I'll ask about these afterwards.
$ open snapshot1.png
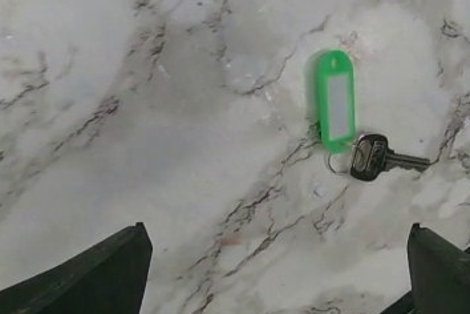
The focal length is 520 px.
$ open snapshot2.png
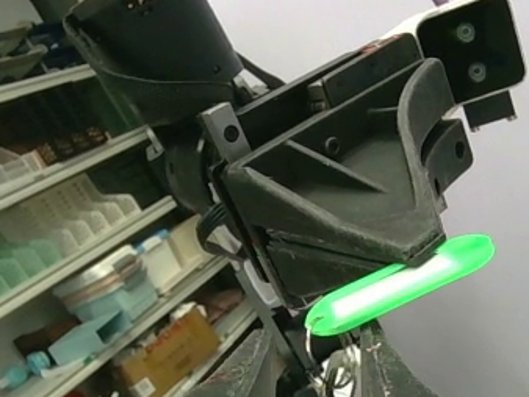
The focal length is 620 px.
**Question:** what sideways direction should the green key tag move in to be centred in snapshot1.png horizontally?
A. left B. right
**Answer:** A

